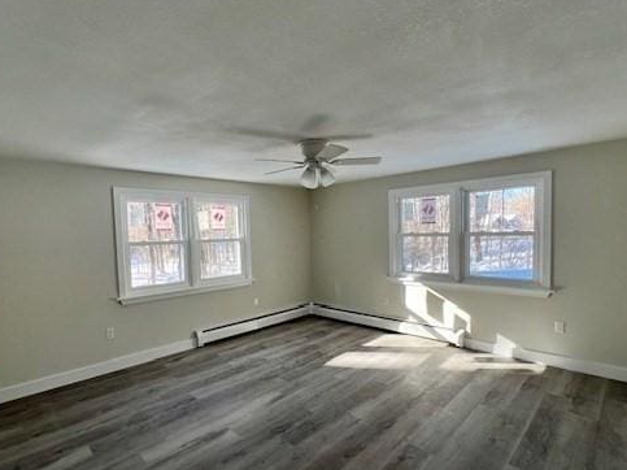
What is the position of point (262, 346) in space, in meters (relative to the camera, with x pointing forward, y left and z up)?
(4.60, 0.69, -1.49)

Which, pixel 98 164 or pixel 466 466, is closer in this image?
pixel 466 466

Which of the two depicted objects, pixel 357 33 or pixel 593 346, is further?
pixel 593 346

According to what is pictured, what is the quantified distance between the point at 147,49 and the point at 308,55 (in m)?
0.70

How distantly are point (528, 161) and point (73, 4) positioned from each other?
4177 mm

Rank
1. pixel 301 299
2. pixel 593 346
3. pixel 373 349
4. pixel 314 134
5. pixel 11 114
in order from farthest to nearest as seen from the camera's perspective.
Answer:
pixel 301 299
pixel 373 349
pixel 593 346
pixel 314 134
pixel 11 114

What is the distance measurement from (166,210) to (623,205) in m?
4.83

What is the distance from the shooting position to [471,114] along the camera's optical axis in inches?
102

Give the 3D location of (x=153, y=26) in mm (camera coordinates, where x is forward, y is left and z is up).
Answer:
(1366, 615, 790)

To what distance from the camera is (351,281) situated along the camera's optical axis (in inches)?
225

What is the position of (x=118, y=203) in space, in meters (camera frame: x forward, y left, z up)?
(3.92, 2.22, 0.35)

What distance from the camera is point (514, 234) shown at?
4113mm

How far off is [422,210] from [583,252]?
1794mm

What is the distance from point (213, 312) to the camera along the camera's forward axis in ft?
15.8

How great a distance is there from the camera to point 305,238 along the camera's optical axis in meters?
6.24

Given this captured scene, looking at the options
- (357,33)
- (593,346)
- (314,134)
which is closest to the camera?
(357,33)

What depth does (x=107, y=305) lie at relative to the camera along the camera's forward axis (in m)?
3.80

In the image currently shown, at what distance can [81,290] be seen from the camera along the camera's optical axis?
362 centimetres

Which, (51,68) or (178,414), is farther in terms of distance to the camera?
(178,414)

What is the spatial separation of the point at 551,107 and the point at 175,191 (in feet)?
12.7

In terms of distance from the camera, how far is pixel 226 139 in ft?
9.61

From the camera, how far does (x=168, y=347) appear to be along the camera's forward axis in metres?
4.28

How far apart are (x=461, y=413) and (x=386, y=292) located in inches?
96.7
